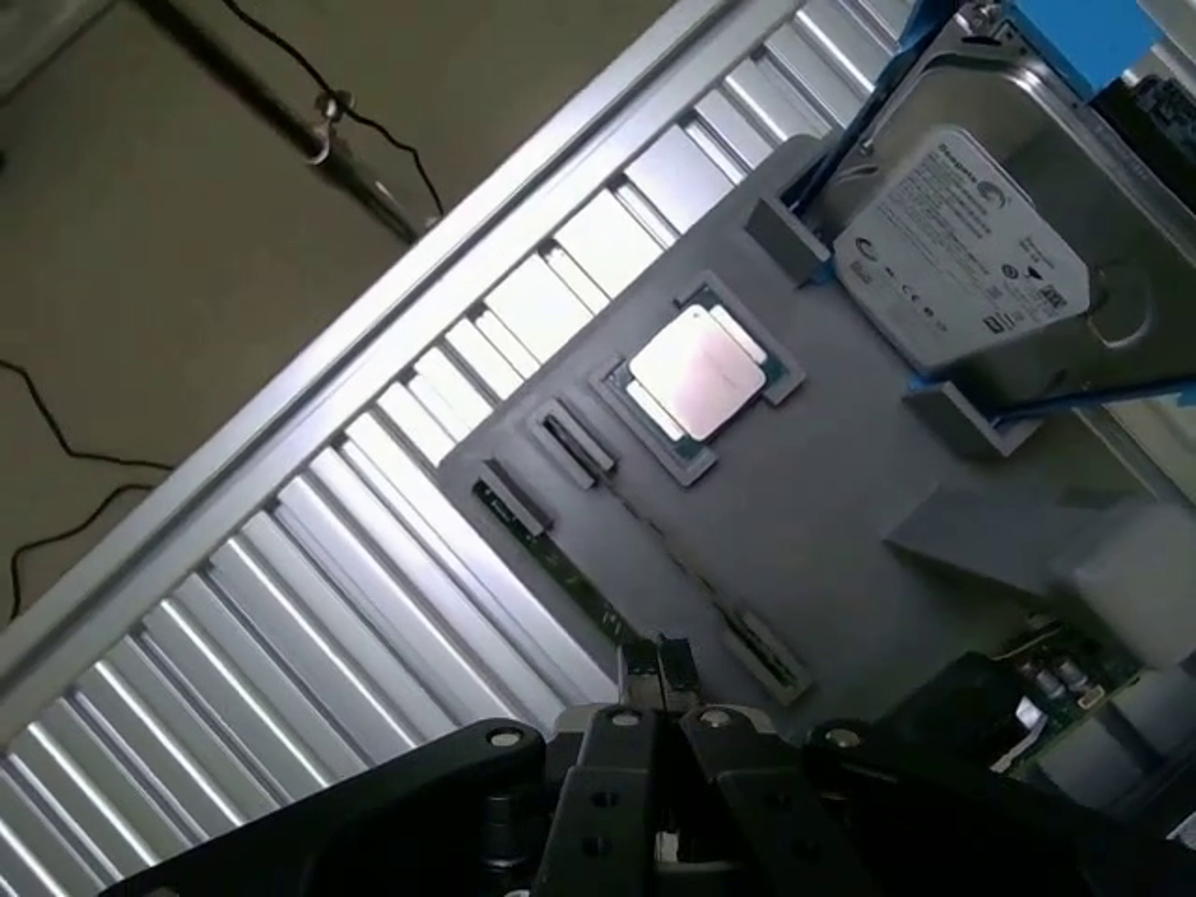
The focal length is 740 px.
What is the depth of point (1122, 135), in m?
0.146
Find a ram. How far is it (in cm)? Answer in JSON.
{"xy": [552, 552], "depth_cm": 28.9}
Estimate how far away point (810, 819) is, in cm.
8.1
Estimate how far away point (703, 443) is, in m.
0.285
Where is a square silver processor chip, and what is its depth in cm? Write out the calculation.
Position in the image: (699, 374)
Edge pixels: (660, 331), (735, 412)
Size in pixels = √((735 − 660)² + (412 − 331)²) = 110 px
True size ≈ 4.2 cm
Depth = focal length × true size ÷ size in pixels = 740 × 4.2 ÷ 110 = 28.3 cm
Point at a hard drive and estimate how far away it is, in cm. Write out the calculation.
Position in the image: (970, 236)
Edge pixels: (887, 103), (1139, 383)
Size in pixels = √((1139 − 887)² + (383 − 103)²) = 377 px
True size ≈ 9.8 cm
Depth = focal length × true size ÷ size in pixels = 740 × 9.8 ÷ 377 = 19.2 cm
